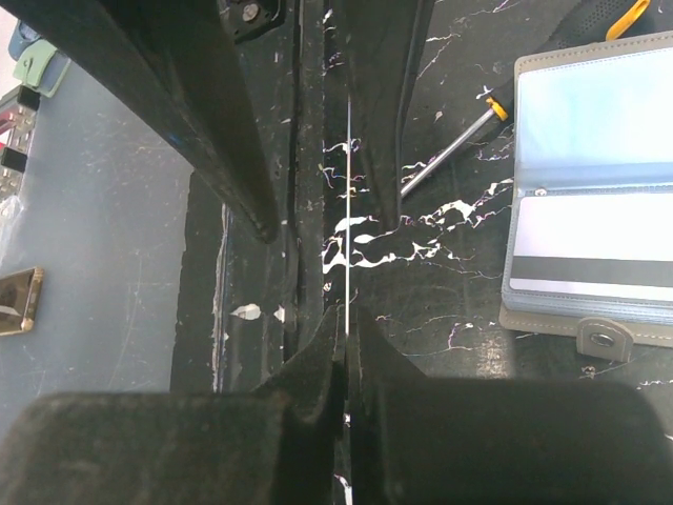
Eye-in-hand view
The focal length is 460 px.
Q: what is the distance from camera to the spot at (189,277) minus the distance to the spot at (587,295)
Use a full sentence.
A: Compared with the spot at (587,295), the spot at (189,277) is farther from the lens by 19.4 cm.
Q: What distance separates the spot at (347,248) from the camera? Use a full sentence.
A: Measured from the camera, the spot at (347,248) is 32.4 cm away.
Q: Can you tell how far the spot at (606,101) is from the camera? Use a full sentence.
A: Seen from the camera, the spot at (606,101) lies at a depth of 22.6 cm.
